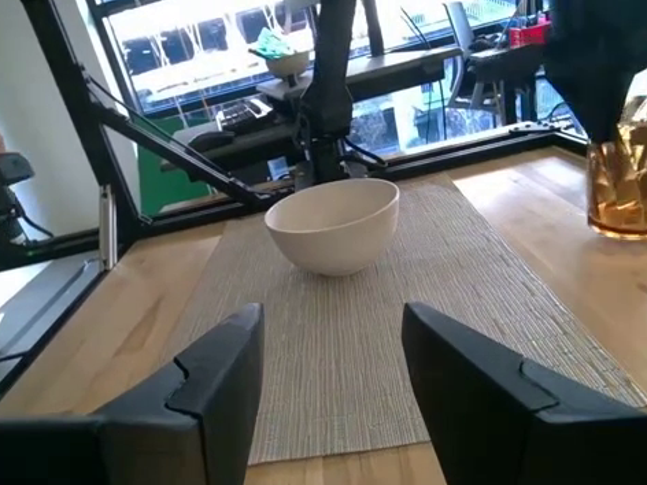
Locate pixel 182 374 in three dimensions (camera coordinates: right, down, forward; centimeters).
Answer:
(-2.2, 2.1, 6.8)

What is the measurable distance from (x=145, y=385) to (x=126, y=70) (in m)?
3.753

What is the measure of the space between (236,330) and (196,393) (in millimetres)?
25

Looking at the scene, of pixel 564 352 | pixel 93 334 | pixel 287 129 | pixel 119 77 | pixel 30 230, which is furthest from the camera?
pixel 119 77

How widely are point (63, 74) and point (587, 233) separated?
2.422 ft

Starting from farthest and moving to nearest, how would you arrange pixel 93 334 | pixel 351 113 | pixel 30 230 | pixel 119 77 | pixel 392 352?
1. pixel 119 77
2. pixel 30 230
3. pixel 351 113
4. pixel 93 334
5. pixel 392 352

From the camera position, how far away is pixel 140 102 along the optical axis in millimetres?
3328

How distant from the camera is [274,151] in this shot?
1088 millimetres

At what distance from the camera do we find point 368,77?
1.095 meters

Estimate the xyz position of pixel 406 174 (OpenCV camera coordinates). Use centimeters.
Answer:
(13.7, -11.4, 75.8)

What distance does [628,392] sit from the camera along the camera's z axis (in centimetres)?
28.0

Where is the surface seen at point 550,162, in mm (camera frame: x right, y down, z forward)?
(334, -119, 679)

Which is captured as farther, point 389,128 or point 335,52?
point 389,128

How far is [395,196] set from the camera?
0.480 m

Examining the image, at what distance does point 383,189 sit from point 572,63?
8.33 inches

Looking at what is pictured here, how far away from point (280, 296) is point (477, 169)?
1.356ft

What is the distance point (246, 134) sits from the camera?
1.128 meters

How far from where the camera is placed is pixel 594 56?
36.1 centimetres

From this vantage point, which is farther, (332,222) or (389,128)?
(389,128)

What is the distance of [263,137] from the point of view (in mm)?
1085

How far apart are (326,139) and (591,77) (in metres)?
0.405

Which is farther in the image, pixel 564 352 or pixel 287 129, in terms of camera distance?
pixel 287 129

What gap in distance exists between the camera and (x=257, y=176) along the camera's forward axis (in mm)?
1118
